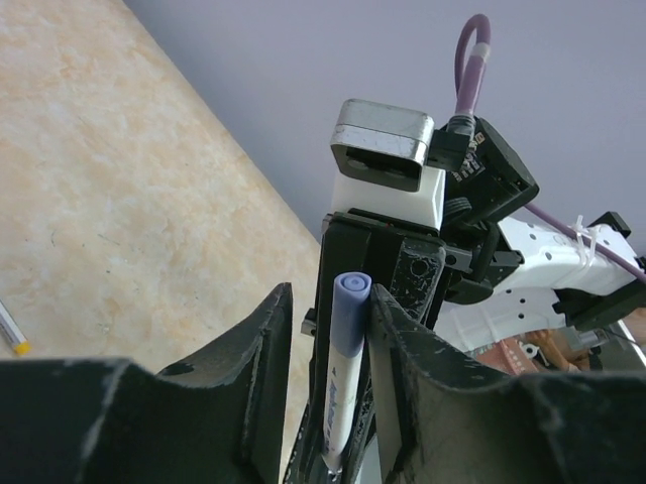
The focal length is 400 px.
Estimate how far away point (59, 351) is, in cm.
33.5
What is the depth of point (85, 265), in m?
0.390
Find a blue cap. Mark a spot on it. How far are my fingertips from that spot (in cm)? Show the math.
Where the fingertips would meet: at (330, 293), depth: about 14.9 cm
Blue cap: at (350, 294), depth: about 12.6 cm
Forward = object depth - fingertip depth = 12.6 - 14.9 = -2.3 cm
Right of the fingertips: about 0.6 cm
Down from the fingertips: about -0.2 cm
Straight-line distance = sqrt(forward^2 + right^2 + down^2) = sqrt((-2.3)^2 + 0.6^2 + (-0.2)^2) = 2.4 cm
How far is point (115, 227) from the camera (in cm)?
44.0
